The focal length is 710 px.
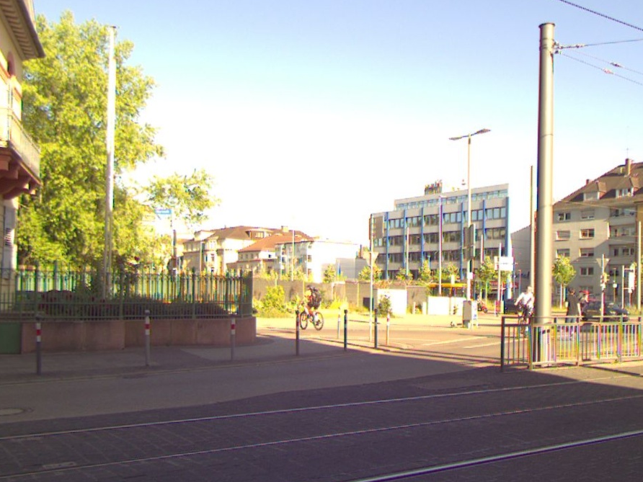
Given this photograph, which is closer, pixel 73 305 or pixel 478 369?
pixel 478 369

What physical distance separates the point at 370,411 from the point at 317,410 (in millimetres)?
601

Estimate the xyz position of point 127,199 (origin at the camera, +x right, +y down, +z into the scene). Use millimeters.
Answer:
(-15872, -3179, 58888)

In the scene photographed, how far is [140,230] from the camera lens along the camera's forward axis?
60.0 m

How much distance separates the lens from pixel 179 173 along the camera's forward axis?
6081cm

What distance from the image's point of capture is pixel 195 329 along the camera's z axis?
17415 mm

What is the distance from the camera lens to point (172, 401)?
8.52 m

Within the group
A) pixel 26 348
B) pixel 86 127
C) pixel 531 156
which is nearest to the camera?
pixel 531 156

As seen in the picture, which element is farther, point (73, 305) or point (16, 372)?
point (73, 305)

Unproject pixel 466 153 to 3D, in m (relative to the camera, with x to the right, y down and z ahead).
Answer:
(6.90, -3.98, 33.88)

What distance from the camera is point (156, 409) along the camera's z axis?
7935 mm

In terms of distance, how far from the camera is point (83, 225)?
55.2 m

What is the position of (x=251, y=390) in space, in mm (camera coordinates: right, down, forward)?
(-921, 1898, 9302)

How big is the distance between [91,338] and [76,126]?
44.1 m

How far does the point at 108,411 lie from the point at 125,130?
4679 cm

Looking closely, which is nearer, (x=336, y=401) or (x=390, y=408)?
(x=390, y=408)

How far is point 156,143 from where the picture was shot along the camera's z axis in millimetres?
62749

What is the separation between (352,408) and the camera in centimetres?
812

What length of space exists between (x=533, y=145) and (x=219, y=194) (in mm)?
49810

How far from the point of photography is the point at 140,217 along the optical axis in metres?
61.5

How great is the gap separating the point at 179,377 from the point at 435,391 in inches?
166

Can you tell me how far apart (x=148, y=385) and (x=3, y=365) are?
11.4 ft

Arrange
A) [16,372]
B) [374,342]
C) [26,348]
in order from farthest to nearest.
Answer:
[374,342] → [26,348] → [16,372]
